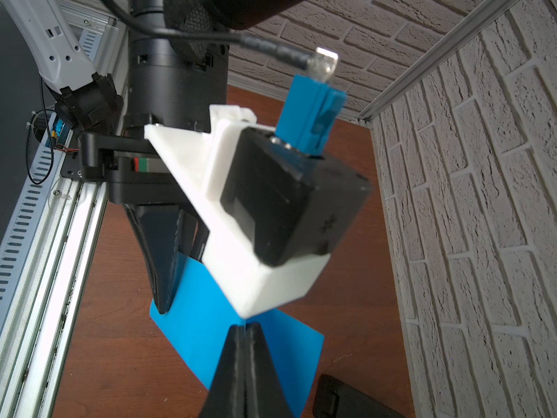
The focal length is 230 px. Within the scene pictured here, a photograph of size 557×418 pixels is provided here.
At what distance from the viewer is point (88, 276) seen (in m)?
0.363

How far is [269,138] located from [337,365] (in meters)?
0.572

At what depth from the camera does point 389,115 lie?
0.798 m

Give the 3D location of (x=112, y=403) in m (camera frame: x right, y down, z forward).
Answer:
(-0.261, 0.285, 0.337)

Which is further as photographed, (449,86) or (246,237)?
(449,86)

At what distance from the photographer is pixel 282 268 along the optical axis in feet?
0.236

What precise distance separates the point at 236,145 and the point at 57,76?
41.4 centimetres

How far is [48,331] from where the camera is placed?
1.059ft

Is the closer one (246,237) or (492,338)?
(246,237)

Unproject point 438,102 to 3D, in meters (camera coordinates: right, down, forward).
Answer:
(0.407, -0.258, 0.666)

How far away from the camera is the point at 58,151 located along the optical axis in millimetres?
389

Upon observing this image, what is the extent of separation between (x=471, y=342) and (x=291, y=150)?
0.664 m

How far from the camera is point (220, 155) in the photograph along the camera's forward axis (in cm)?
7.4

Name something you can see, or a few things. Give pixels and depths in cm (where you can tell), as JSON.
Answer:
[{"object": "black case", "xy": [349, 402], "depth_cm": 45.5}, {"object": "paper", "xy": [201, 325]}]

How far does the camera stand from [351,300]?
0.585 meters

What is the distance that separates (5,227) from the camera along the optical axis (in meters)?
0.329

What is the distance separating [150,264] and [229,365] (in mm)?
114
